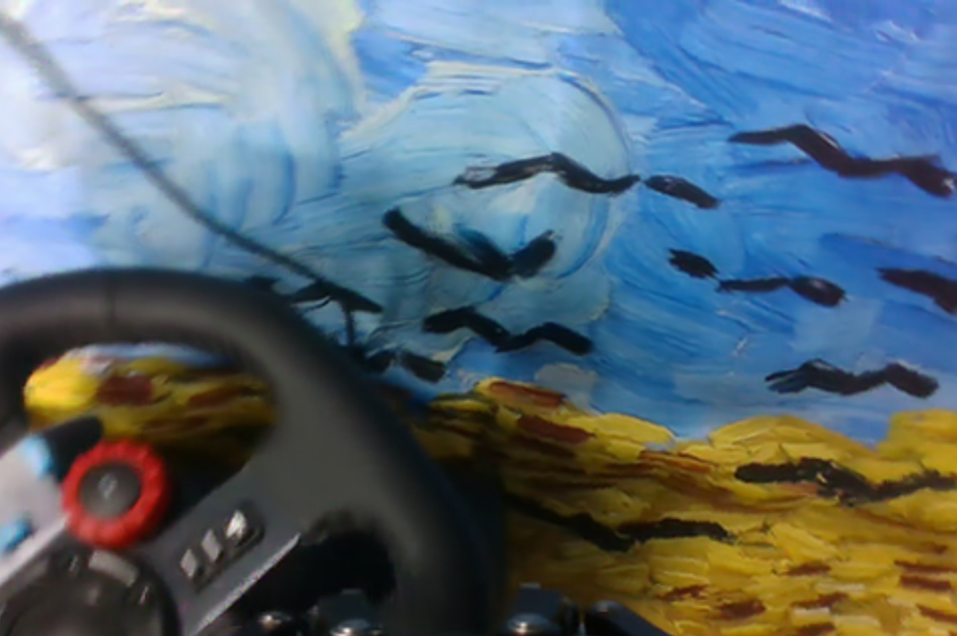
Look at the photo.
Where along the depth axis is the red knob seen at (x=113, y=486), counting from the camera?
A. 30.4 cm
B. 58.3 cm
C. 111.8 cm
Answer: A
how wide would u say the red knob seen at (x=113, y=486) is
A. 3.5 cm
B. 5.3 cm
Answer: A
